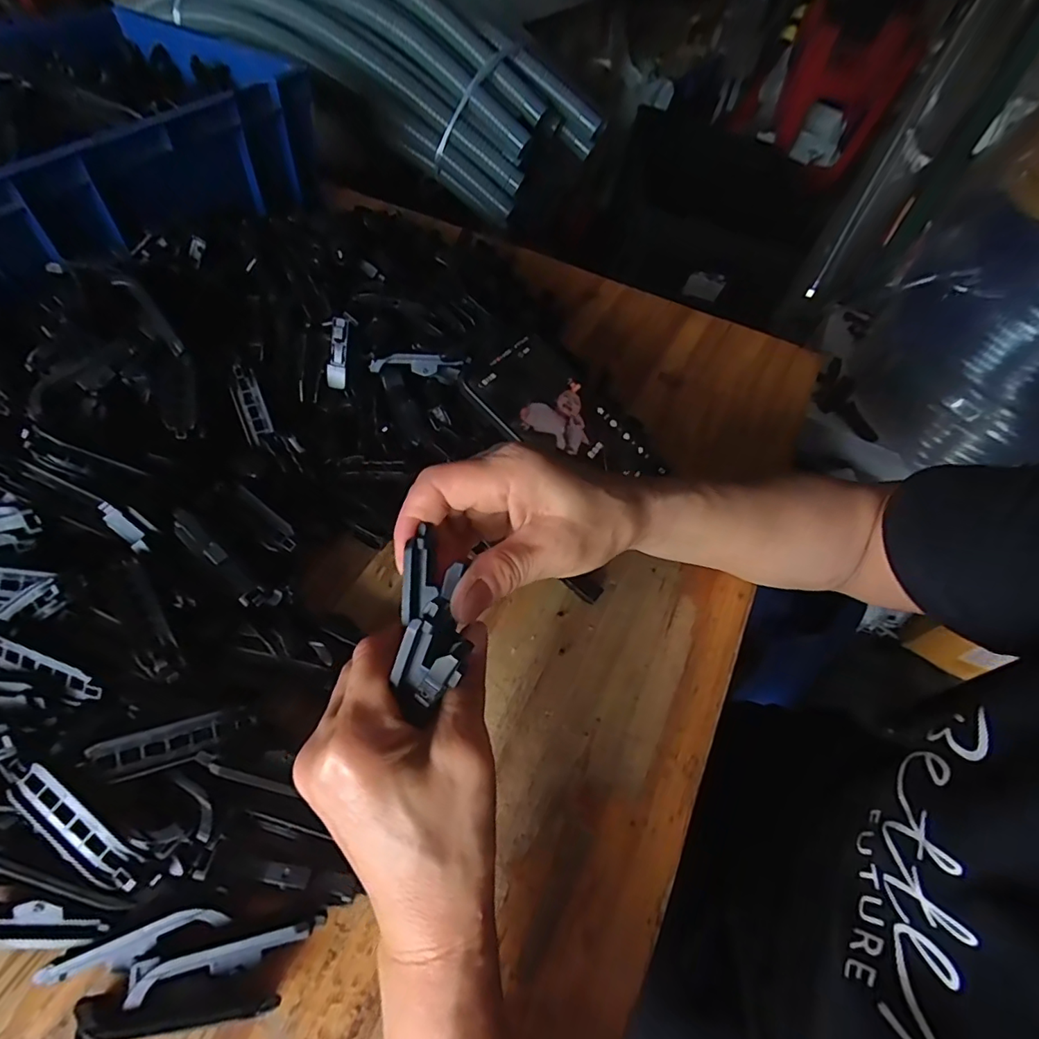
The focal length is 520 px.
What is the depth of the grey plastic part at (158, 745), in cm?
24.0
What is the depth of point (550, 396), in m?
0.371
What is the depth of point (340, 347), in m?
0.380
